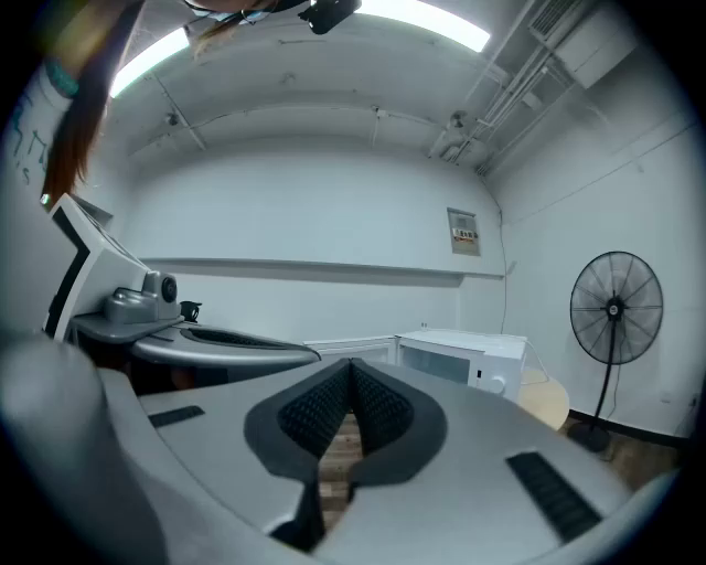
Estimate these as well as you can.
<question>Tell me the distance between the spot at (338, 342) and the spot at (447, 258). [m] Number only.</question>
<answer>1.51</answer>
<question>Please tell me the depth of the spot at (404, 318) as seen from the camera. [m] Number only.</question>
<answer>1.57</answer>
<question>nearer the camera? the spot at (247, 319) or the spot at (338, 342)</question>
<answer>spot at (338, 342)</answer>
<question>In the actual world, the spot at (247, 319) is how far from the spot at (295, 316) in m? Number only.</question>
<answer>0.46</answer>
